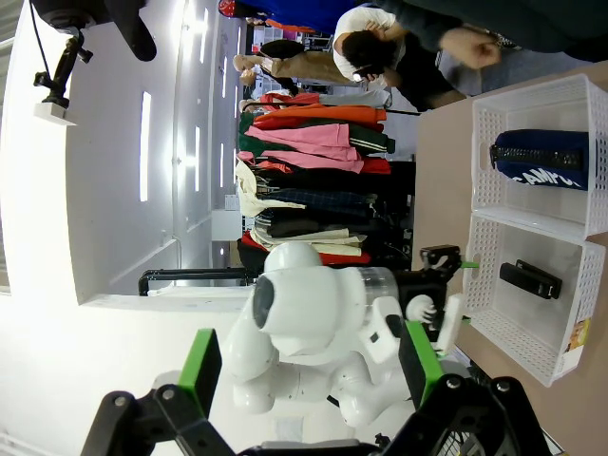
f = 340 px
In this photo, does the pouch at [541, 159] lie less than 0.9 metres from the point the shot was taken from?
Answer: yes
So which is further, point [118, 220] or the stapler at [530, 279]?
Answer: point [118, 220]
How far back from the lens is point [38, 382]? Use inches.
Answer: approx. 75.1 inches
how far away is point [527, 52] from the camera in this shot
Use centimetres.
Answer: approx. 128.6 centimetres
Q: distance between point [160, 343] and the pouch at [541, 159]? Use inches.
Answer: approx. 83.1 inches
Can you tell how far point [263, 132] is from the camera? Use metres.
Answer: approx. 1.889 metres
